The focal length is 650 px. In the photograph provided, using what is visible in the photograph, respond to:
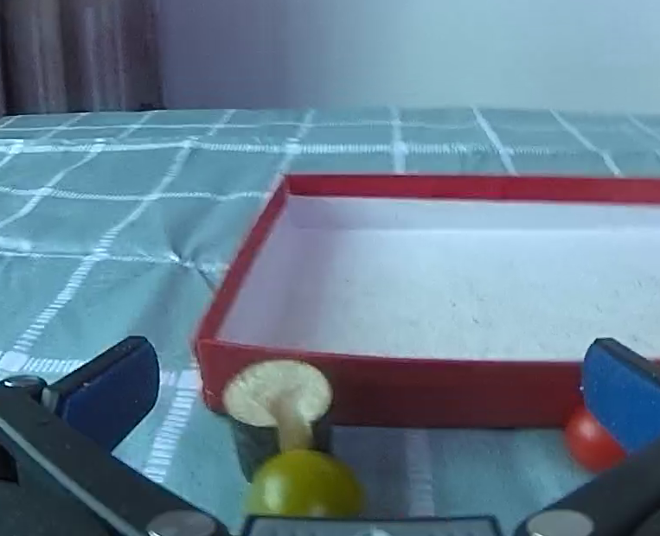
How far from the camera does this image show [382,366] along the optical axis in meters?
0.217

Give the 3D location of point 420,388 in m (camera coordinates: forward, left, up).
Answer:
(0.221, -0.031, -0.042)

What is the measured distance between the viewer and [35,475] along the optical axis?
3.03 inches

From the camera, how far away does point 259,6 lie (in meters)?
1.220

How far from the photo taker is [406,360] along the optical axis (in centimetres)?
21.5

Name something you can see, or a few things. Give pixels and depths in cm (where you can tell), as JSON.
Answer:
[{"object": "green fruit", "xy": [306, 484], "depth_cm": 17.4}, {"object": "red box", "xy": [408, 387], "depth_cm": 22.1}, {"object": "small red tomato", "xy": [592, 437]}, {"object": "small dark block", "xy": [254, 443], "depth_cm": 19.6}]

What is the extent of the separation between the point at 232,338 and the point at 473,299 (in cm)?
12.1

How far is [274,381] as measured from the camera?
0.211 metres

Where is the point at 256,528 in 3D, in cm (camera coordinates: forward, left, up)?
(6.5, 0.8, -2.8)

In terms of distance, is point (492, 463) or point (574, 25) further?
point (574, 25)

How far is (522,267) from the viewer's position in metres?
0.338

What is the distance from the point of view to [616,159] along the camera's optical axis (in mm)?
515

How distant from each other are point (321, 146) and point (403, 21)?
70.5cm

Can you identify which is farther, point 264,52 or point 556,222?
point 264,52

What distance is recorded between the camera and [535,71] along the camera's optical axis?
1103mm

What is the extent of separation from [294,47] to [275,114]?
630 millimetres

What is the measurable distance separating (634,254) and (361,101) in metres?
0.957

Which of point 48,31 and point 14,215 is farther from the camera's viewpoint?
point 48,31
